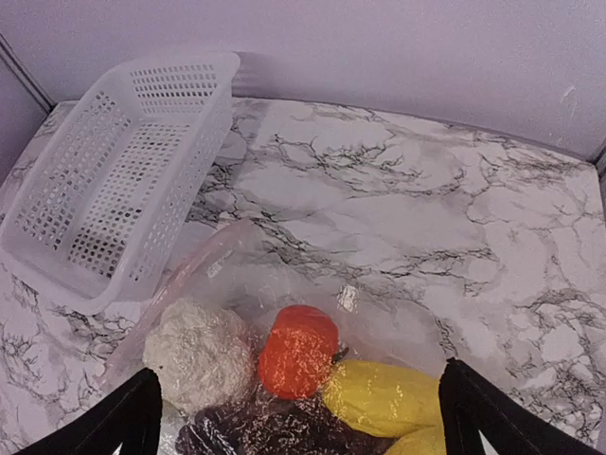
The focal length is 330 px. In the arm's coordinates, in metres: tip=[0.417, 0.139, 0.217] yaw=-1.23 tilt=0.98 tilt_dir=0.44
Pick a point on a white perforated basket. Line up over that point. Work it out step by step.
White perforated basket: at (96, 217)
Where the gripper would land: (327, 391)
Gap right in the image ≈ -0.325 m
Gap up in the image ≈ 0.218 m
Image right, in the arm's axes = (cos(yaw), sin(yaw)) = (cos(-1.23), sin(-1.23)) = (0.334, -0.942)
Image up, in the arm's axes = (-sin(yaw), cos(yaw)) = (0.942, 0.334)
Move = gap right × image right + gap up × image up = -0.325 × (0.334, -0.942) + 0.218 × (0.942, 0.334) = (0.097, 0.379) m
Target = tip + move = (0.417, 0.139) + (0.097, 0.379) = (0.514, 0.518) m
Distance to move = √(0.097² + 0.379²) = 0.391 m
Lined up already (within 0.02 m)? 0.391 ≥ 0.02, so no
